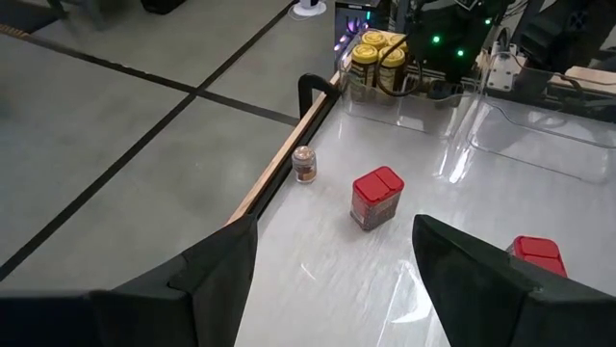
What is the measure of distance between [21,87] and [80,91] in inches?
19.82

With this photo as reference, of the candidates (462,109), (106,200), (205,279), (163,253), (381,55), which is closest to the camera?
(205,279)

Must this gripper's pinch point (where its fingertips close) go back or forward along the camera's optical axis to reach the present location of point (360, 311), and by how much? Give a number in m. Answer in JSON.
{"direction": "forward", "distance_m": 0.307}

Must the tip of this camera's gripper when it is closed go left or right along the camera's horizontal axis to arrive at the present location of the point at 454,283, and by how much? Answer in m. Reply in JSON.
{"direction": "right", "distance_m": 0.027}

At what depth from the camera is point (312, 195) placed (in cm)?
53.7

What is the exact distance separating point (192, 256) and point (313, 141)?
55.1cm

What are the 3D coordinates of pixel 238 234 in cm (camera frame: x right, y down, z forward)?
(-2.0, 1.6, 8.6)

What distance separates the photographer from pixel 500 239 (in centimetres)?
46.5

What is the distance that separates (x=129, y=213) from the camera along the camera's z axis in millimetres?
1579

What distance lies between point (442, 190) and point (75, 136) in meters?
2.25

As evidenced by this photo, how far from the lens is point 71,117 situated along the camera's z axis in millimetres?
2088

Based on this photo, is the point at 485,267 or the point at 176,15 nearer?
the point at 485,267

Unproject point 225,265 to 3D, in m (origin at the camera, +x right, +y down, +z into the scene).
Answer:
(-0.020, 0.021, 0.074)

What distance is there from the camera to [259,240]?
0.49 meters

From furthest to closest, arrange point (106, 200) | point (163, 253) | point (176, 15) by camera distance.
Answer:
1. point (176, 15)
2. point (106, 200)
3. point (163, 253)

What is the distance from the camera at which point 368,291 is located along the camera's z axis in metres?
0.43

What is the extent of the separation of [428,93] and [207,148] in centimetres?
150.8

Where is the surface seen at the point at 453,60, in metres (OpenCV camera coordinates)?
(0.238, -0.191, 0.512)

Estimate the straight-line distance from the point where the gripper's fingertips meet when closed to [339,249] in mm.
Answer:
376

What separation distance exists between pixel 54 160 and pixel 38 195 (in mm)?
259

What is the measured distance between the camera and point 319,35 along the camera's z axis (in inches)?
101.71

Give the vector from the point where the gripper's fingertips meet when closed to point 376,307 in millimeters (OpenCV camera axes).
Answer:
(80, 158, 309)

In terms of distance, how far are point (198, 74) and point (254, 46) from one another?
1.713 feet

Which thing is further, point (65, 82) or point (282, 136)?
point (65, 82)

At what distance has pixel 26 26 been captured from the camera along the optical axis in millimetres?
2921

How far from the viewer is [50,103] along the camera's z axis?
86.32 inches
